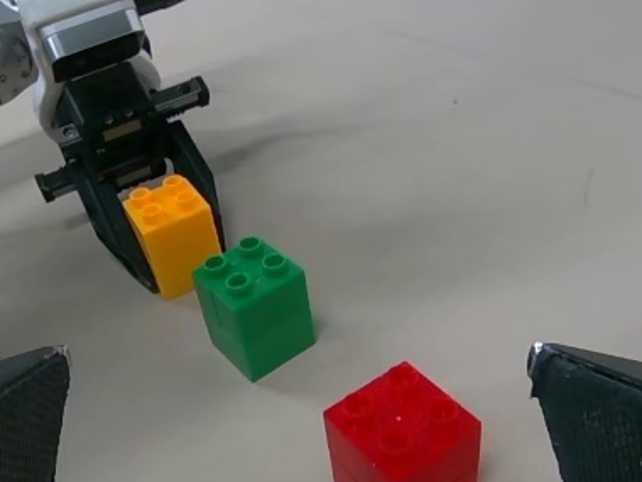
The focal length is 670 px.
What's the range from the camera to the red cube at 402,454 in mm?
~167 mm.
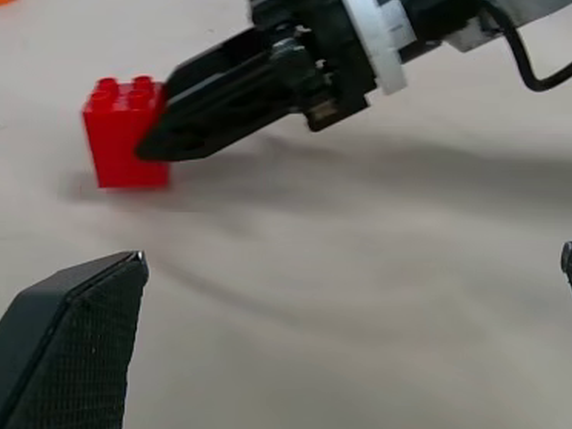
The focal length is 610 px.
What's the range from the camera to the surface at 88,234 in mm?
~253 mm.
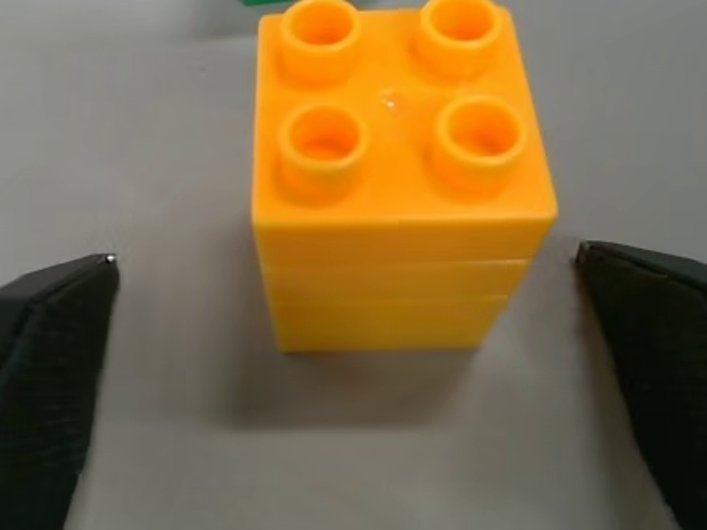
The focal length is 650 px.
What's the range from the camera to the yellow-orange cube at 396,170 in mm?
~68 mm.
